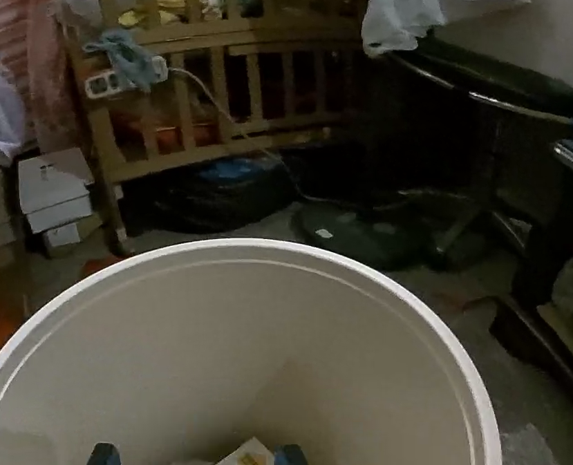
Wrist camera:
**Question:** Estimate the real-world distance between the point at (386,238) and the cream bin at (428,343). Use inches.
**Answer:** Measured in 3D, the distance from the point at (386,238) to the cream bin at (428,343) is 33.9 in.

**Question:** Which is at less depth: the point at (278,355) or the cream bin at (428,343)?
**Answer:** Between the point at (278,355) and the cream bin at (428,343), the one closer to the camera is the cream bin at (428,343).

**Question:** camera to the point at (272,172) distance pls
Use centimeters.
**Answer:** Along the camera's viewing axis, the point at (272,172) is 111.0 cm out.

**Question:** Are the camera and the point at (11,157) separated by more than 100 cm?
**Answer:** no

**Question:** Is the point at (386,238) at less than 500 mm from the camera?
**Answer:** no

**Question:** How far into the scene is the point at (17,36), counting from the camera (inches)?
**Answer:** Relative to the camera, the point at (17,36) sits at a depth of 45.4 in.

